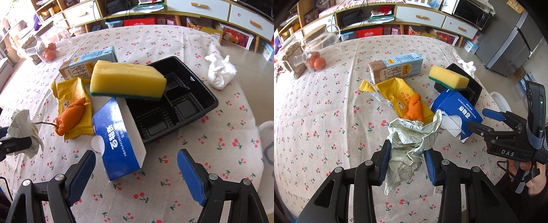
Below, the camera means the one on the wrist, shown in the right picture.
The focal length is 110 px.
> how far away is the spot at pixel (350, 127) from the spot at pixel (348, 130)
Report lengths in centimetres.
0.7 cm.
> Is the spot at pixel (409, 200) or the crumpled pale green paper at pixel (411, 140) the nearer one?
The crumpled pale green paper at pixel (411, 140).
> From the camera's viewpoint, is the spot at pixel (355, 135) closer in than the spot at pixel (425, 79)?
Yes.
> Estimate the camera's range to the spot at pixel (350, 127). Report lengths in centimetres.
17.2 cm.
